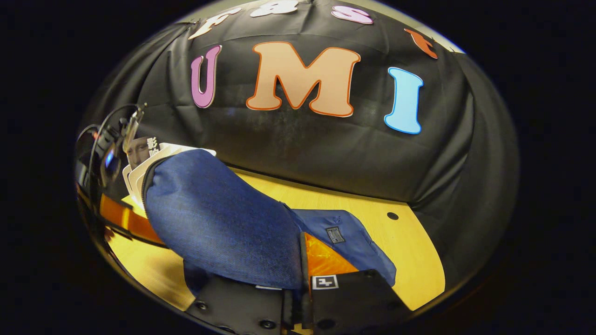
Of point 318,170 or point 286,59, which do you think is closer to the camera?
point 286,59

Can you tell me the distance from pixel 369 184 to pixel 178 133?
957mm

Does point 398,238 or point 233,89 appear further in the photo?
point 233,89

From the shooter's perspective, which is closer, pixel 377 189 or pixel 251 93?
pixel 251 93

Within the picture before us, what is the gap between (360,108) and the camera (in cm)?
43.2

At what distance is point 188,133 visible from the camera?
567 mm

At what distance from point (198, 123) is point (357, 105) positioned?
0.658m

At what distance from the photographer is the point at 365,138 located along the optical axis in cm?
48.3

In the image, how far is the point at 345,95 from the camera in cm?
41.5

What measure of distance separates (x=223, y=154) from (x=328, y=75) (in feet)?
1.810

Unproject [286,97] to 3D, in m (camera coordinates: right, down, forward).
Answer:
(-0.041, -0.277, 0.440)

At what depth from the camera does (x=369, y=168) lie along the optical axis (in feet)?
1.761

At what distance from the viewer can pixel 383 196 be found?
59.1 centimetres

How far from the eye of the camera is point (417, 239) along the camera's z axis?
360 millimetres

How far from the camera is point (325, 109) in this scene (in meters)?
0.451

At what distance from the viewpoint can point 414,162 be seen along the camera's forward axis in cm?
48.8

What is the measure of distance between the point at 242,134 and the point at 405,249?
744mm

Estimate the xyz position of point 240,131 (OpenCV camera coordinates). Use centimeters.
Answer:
(-22.6, -17.8, 53.3)

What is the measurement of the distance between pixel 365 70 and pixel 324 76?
5.81 inches

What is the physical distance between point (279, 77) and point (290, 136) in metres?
0.242

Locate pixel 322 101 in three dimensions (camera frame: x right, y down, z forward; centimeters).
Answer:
(7.6, -26.0, 43.7)
